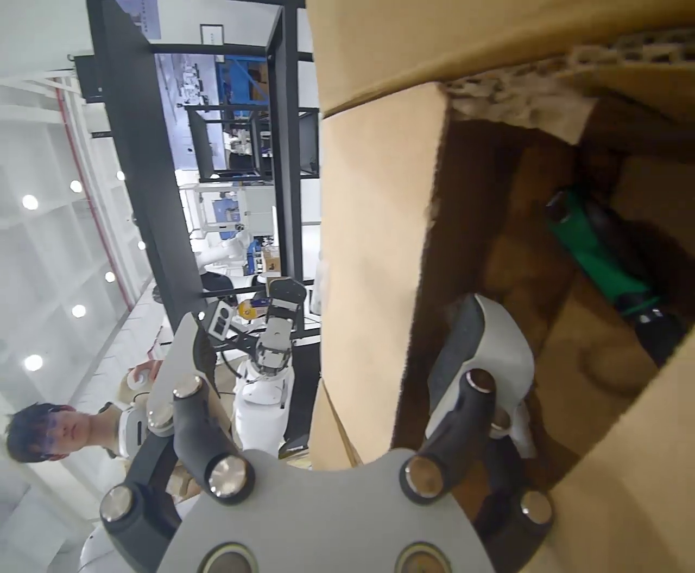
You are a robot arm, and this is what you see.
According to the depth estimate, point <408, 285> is 10.5cm from the camera.
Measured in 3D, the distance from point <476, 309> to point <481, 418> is 3.6cm.
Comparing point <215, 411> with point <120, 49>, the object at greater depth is point <120, 49>.
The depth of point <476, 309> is 8.9cm.
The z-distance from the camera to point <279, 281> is 39.0cm.
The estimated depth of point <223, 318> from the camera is 39.9cm.
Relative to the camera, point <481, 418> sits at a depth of 6.7cm.
